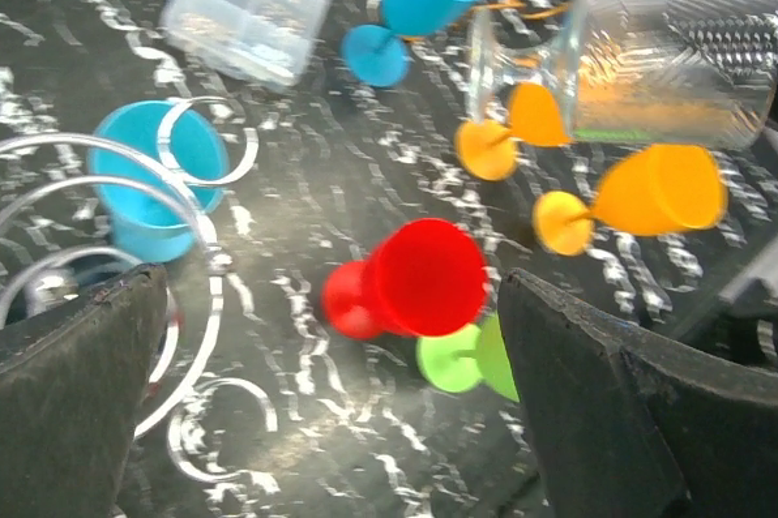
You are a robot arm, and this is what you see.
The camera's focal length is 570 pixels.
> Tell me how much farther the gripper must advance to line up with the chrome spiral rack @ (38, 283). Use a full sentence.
Measured along the approach axis, the fingertips are short of the chrome spiral rack @ (38, 283) by 15.7 cm.
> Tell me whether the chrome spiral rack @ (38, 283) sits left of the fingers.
yes
